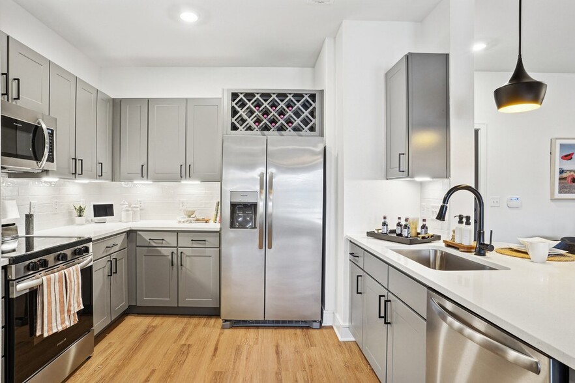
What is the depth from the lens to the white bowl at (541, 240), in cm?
186.2
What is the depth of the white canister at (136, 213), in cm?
378.1
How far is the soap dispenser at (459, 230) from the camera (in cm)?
206.1
